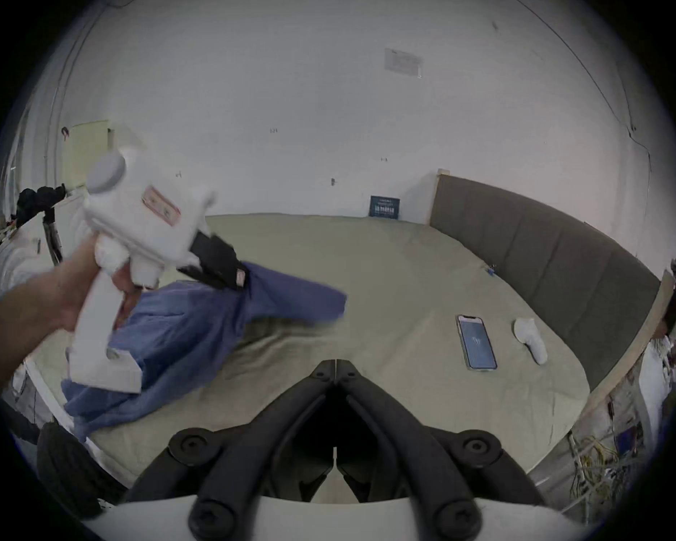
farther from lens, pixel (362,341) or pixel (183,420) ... Pixel (362,341)
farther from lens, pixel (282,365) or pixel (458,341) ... Pixel (458,341)
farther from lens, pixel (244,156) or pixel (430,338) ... Pixel (244,156)
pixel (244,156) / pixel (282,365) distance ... 110.0 centimetres
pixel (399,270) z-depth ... 57.3 centimetres
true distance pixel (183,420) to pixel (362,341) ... 31.9 centimetres
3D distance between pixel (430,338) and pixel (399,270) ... 25.1 centimetres
